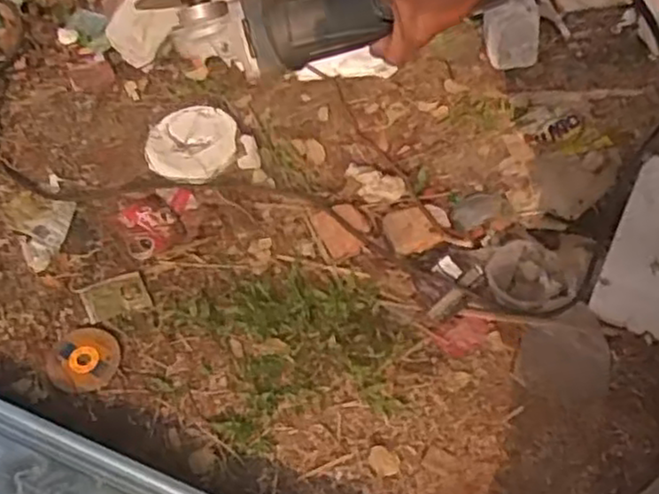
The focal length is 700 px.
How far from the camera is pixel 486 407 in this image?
2.506 feet

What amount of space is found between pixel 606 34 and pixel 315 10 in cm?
76.0

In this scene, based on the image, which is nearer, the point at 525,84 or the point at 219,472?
the point at 219,472

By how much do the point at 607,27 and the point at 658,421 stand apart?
26.19 inches

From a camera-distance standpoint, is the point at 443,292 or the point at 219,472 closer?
the point at 219,472

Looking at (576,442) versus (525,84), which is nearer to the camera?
(576,442)

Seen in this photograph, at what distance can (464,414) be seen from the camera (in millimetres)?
755

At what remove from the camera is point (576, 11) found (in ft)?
3.744

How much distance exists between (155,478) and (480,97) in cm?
69.9

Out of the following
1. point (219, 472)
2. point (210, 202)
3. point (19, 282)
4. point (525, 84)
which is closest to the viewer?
point (219, 472)

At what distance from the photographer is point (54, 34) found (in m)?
1.133

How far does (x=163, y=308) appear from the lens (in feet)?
2.719

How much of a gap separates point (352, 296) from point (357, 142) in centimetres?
26.0

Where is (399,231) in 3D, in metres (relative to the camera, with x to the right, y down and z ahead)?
(0.091, -0.020, 0.904)

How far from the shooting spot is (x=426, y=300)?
857 mm

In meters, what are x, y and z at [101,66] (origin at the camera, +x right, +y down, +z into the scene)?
(-0.359, -0.284, 1.093)

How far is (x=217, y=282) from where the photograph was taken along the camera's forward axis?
2.828ft

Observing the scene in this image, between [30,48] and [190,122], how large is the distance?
0.334 m

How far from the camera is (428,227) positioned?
905 millimetres

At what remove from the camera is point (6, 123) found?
1015 mm

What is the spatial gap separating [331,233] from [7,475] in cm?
46.5

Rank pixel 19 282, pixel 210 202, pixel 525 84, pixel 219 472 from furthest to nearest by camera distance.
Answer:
1. pixel 525 84
2. pixel 210 202
3. pixel 19 282
4. pixel 219 472

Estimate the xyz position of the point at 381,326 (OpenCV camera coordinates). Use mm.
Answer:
(61, 94, 829)
